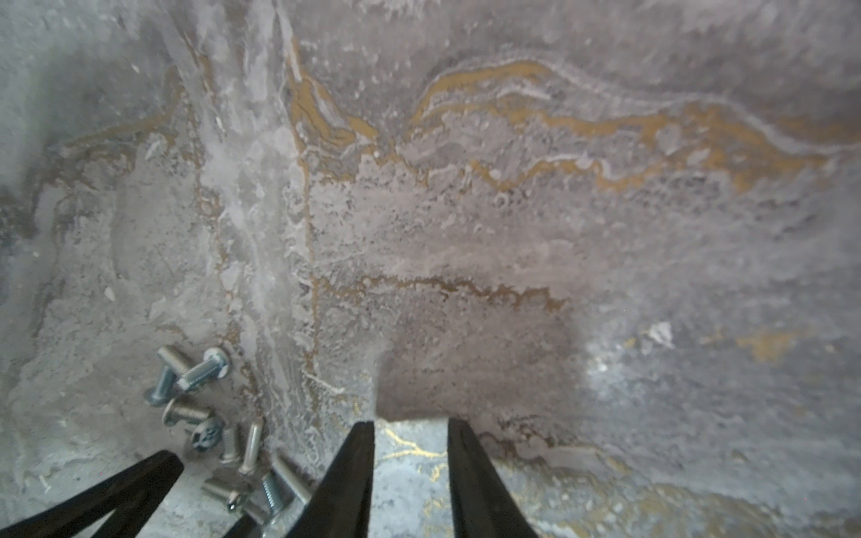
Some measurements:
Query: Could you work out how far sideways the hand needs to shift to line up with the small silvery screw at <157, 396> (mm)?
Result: 112 to the left
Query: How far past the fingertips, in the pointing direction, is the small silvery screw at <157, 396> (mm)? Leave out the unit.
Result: 29
